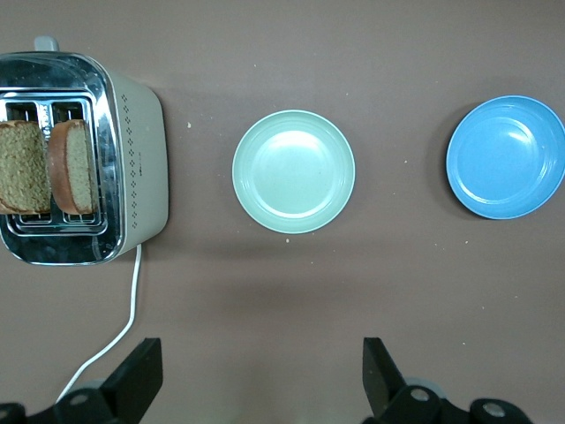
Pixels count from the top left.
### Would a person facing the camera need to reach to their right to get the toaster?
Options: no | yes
yes

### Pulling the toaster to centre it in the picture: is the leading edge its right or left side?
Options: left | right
right

